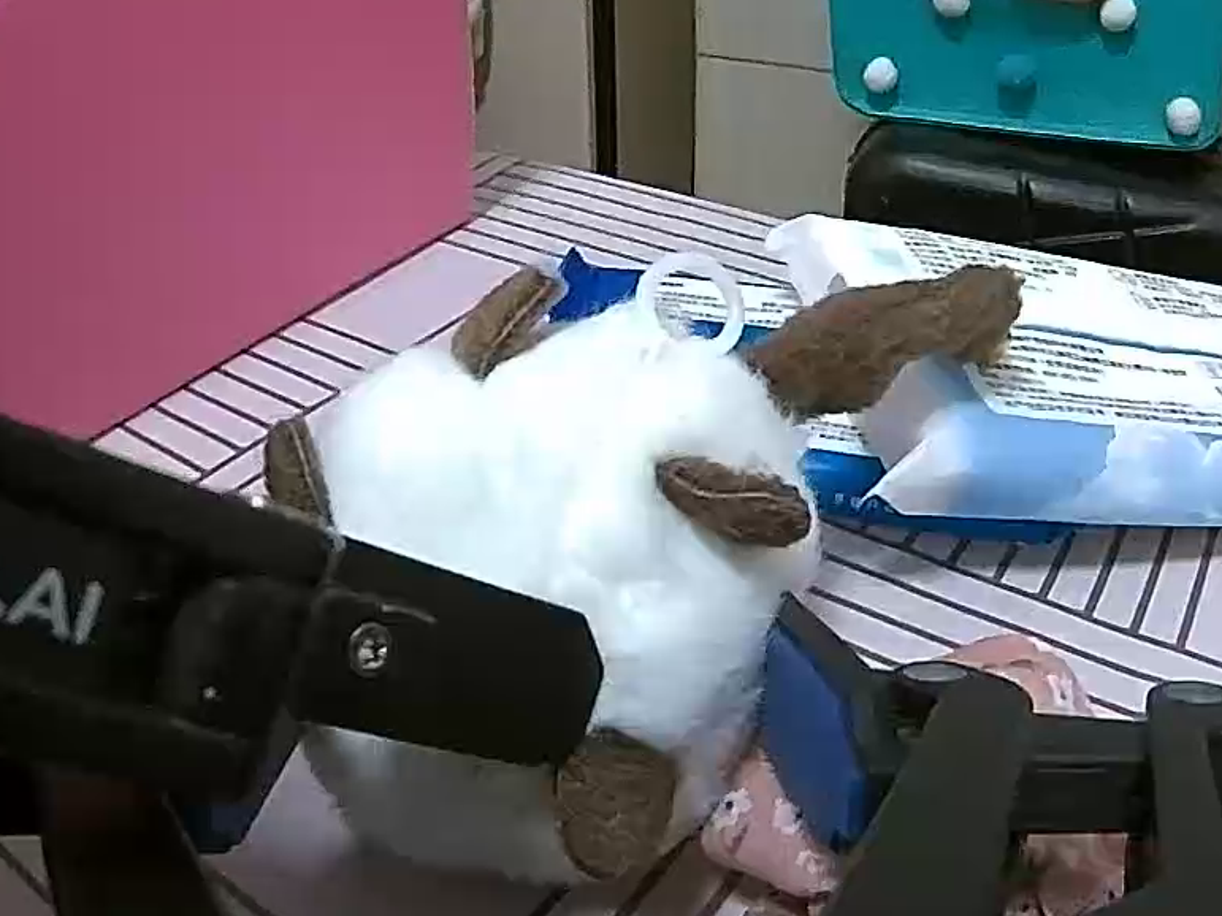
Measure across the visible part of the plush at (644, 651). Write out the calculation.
True size ≈ 7.1 cm
Edge pixels: (643, 293), (645, 859)
Apparent size = sqrt((645 - 643)^2 + (859 - 293)^2) = 566 px
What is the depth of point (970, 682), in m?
0.10
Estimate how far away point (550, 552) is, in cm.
12.9
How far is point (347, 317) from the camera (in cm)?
31.9
